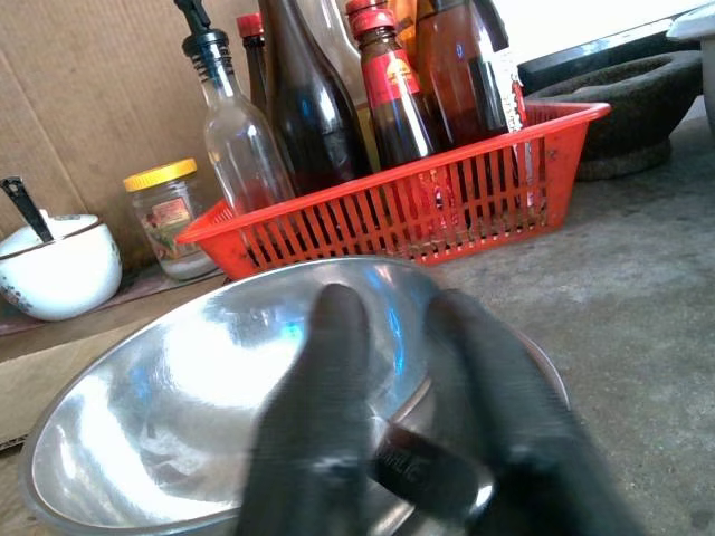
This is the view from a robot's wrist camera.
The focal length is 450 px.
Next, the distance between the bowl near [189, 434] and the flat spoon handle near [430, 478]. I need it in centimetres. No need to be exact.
14 centimeters

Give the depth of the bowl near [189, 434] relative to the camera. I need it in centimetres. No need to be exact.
18 centimeters

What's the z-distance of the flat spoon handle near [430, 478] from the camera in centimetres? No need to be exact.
7 centimeters

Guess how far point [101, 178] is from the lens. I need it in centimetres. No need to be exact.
53 centimeters

